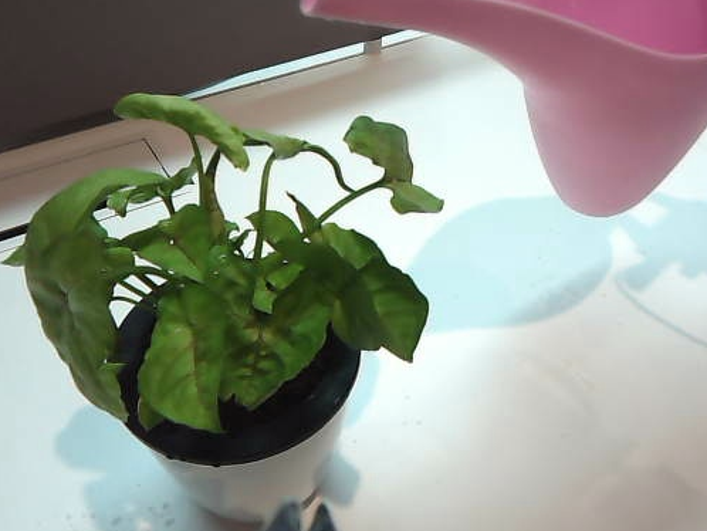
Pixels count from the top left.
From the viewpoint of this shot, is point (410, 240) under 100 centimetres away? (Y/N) Y.
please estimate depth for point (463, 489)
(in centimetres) Approx. 42.6 centimetres.
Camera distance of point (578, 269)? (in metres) Approx. 0.570 metres.
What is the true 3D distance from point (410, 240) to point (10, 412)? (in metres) Approx. 0.347 metres.
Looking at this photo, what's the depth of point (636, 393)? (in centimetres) Approx. 47.9 centimetres.
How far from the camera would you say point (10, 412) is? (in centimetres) Approx. 46.6 centimetres.
